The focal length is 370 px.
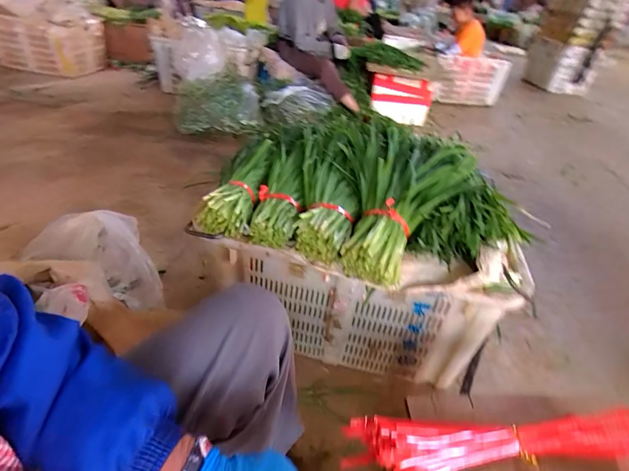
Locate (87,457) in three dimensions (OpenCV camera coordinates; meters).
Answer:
(-0.166, 0.163, 0.269)

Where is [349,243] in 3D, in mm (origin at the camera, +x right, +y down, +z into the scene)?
(59, 13, 608)

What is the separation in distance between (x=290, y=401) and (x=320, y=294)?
0.234m

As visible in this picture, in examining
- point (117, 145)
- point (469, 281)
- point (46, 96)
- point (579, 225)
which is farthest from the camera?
point (46, 96)

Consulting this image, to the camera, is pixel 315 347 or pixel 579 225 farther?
pixel 579 225

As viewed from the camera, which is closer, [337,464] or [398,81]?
[337,464]

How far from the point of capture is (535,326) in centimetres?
107.0

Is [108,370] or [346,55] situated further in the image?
[346,55]

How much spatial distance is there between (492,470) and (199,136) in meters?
1.836

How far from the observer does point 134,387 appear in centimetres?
30.5

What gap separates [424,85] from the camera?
2.165m

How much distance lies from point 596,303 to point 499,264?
0.768 metres

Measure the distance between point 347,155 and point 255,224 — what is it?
0.281 m

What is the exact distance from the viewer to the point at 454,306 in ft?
2.268

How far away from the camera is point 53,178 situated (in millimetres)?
1598

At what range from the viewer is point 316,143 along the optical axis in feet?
2.721

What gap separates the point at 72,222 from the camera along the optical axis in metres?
0.988

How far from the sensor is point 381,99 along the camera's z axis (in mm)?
2316

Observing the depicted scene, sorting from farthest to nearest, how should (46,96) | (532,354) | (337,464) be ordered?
(46,96)
(532,354)
(337,464)

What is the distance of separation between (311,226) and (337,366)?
443mm

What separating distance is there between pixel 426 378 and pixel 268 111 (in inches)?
66.65

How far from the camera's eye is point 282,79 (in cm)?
235.6

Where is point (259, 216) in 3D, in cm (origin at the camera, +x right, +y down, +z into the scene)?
(-9.9, -3.5, 66.9)
